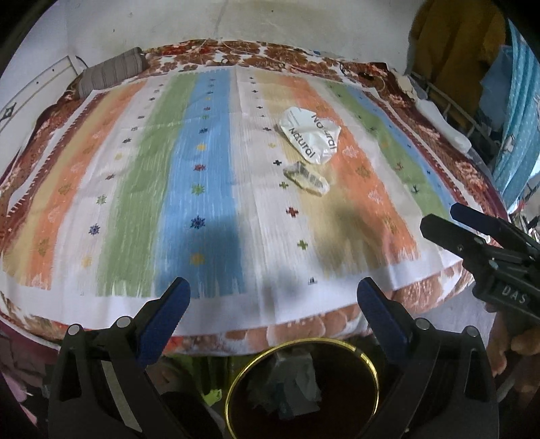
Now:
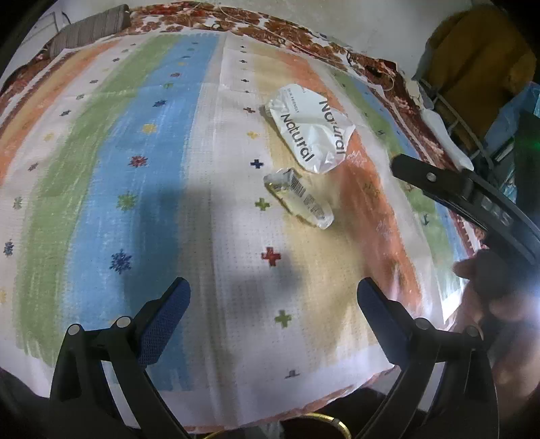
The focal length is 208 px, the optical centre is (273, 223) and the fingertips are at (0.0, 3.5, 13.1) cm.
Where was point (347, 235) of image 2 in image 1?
[344, 199]
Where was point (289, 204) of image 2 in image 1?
[300, 183]
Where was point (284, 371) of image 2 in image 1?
[307, 279]
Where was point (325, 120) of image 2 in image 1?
[317, 127]
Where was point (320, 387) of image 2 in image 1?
[334, 295]
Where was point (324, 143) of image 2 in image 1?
[321, 143]
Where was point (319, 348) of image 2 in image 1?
[329, 264]
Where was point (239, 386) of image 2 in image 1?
[277, 289]
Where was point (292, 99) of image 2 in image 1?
[294, 117]
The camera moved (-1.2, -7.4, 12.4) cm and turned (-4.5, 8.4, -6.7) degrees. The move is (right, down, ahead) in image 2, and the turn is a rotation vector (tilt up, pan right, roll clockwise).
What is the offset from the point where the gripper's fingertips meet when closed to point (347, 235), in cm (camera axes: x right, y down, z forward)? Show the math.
Same point in image 1: (344, 199)
Lens distortion: small
Without the rotation = (344, 199) rotated by (4.5, -8.4, 6.7) degrees = (315, 190)
Disparity in y = 190 − 235 = -45 px
Pixels from centre = 190 − 223 = -33 px
Depth = (focal length × move down − pixels from centre × move ahead) / disparity = (208 × (-7.4) − (-33) × 12.4) / (-45) = (-1539.2 − (-409.2)) / (-45) = -1130 / (-45) = 25.1 cm
Right of the camera ≈ 9.4 cm
Down from the camera ≈ 1.6 cm
Offset = (right, down, depth) − fingertips = (9.4, 1.6, 25.1) − (0.0, 3.5, 13.1) = (9.4, -1.9, 12.0) cm
Between the fingers? no
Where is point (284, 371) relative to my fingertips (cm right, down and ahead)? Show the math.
Same point in image 1: (307, 279)
Lens distortion: too large to triangulate
Depth ≈ 14.7 cm
Right of the camera ≈ 1.0 cm
Down from the camera ≈ 12.8 cm
Offset = (right, down, depth) − fingertips = (1.0, 12.8, 14.7) − (0.0, 3.5, 13.1) = (1.0, 9.3, 1.6) cm
Between the fingers? no
